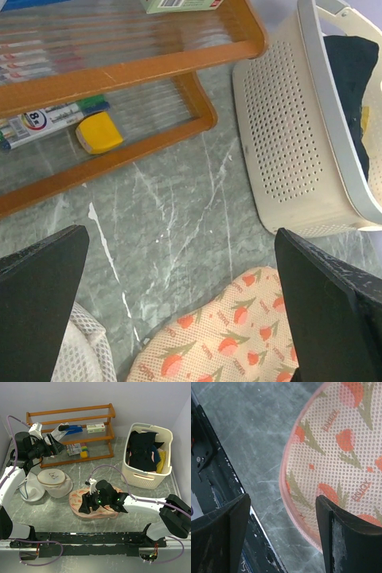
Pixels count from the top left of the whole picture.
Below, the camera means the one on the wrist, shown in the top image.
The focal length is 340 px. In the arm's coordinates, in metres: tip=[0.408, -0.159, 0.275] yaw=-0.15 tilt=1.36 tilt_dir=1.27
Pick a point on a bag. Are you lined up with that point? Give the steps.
Bag: pixel (231, 334)
Going straight down, the gripper lands at: (42, 296)
Offset right in the image ≈ 0.225 m
Offset up in the image ≈ -0.030 m
Image right, in the arm's axes = (cos(yaw), sin(yaw)) = (cos(-0.15), sin(-0.15)) = (0.989, -0.149)
Image up, in the arm's axes = (-sin(yaw), cos(yaw)) = (0.149, 0.989)
Move = offset right × image right + offset up × image up = 0.225 × (0.989, -0.149) + (-0.030) × (0.149, 0.989) = (0.218, -0.063) m
New position = tip + move = (0.408, -0.159) + (0.218, -0.063) = (0.626, -0.222) m
Distance to move = √(0.218² + (-0.063)²) = 0.227 m
Lined up (within 0.02 m)? 0.227 ≥ 0.02, so no
